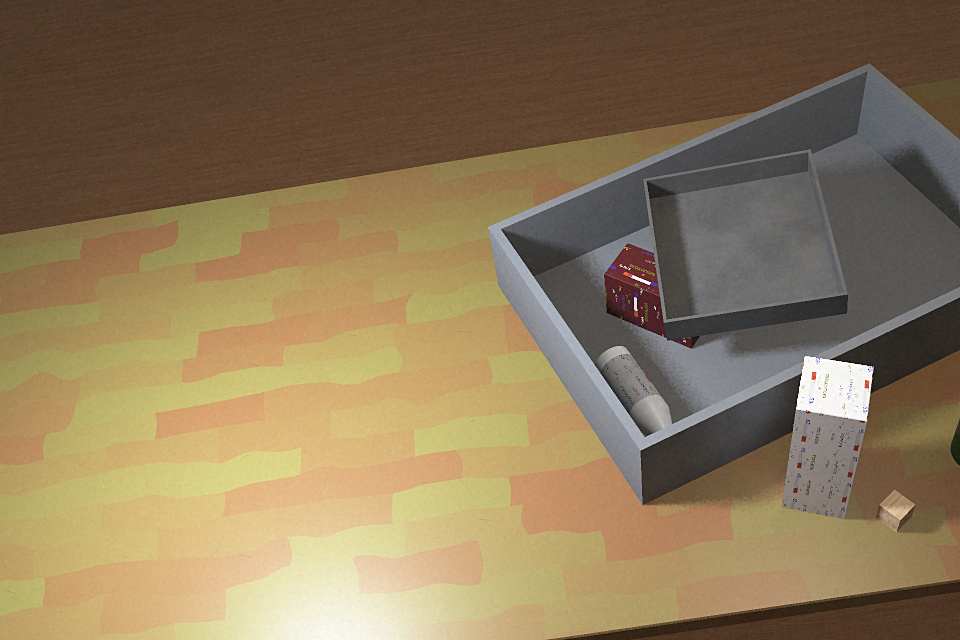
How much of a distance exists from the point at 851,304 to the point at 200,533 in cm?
88.3

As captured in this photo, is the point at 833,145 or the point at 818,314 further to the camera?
the point at 833,145

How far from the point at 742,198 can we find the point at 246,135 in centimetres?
191.0

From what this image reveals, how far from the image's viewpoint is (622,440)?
4.305 ft

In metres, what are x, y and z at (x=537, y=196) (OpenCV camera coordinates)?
(0.086, -0.184, 1.698)

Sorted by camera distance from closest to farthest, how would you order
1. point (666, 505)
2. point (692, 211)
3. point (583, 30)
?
1. point (666, 505)
2. point (692, 211)
3. point (583, 30)

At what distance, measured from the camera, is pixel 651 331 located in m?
1.505

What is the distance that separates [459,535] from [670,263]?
0.437 m

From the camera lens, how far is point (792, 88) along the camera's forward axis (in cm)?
292.9

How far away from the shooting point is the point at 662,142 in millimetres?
1737

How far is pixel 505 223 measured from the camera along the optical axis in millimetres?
1504

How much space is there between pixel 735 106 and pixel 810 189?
1.509m

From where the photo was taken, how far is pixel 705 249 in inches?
57.44

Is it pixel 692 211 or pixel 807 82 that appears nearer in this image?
pixel 692 211

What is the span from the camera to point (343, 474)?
56.37 inches

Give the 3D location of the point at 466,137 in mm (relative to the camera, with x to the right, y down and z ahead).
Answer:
(-35, -476, 2973)

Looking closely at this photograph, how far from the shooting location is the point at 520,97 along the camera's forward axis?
9.992 ft
